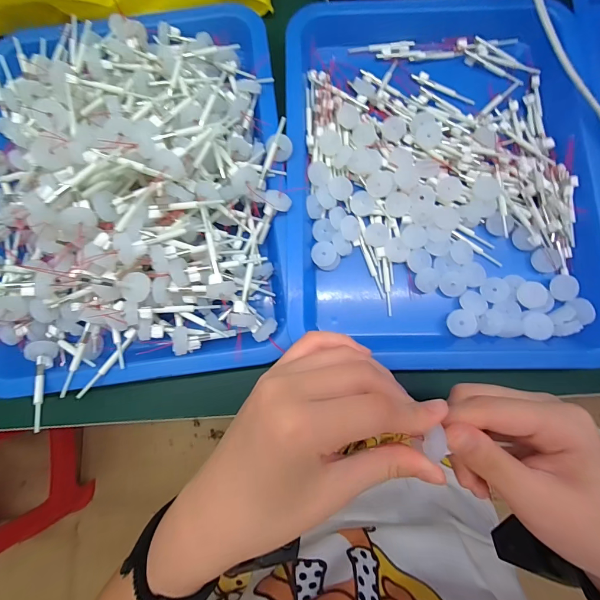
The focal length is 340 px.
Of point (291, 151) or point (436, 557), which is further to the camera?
point (436, 557)

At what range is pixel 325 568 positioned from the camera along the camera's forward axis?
1.054 ft

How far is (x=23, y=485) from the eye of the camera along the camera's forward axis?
105.4 centimetres

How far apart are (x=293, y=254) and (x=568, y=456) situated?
200mm

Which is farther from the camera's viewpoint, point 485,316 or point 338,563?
point 338,563

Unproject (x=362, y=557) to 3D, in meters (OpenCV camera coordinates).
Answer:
(0.056, 0.226, 0.327)

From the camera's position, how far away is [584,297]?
0.270 m

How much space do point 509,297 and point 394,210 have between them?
118 millimetres

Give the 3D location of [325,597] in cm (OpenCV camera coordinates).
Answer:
(2.0, 22.8, 29.0)

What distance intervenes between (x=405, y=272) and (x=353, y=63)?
0.212 meters

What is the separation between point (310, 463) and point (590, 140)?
32.8cm

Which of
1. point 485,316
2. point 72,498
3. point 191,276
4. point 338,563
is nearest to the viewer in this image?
point 191,276

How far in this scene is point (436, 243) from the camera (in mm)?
280

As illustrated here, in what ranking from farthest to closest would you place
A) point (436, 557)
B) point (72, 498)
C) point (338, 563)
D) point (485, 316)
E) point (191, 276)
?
point (72, 498) > point (436, 557) > point (338, 563) > point (485, 316) > point (191, 276)

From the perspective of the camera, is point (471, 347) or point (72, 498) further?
point (72, 498)

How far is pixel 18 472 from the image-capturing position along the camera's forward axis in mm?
1035

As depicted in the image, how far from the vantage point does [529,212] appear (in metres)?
0.278

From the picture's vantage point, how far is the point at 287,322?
26.0cm

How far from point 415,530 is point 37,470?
1147 mm

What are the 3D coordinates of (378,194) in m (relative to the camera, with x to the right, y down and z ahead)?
(0.067, -0.092, 0.277)

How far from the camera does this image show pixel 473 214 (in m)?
0.280

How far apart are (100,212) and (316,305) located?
17.6cm

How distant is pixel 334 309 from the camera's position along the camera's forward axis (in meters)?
0.291
